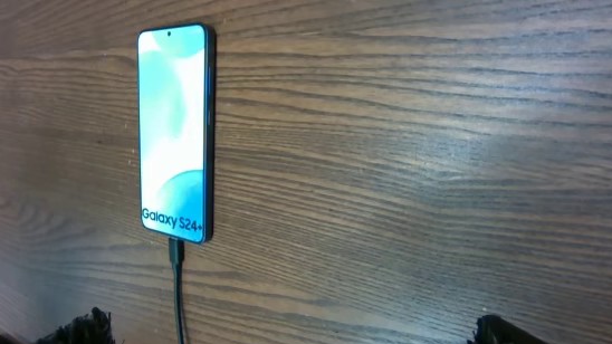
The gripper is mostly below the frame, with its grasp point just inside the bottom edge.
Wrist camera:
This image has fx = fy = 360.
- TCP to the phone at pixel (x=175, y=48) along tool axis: 21 centimetres
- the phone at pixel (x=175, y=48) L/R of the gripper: left
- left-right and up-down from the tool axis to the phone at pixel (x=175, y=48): 9 centimetres left and 6 centimetres up
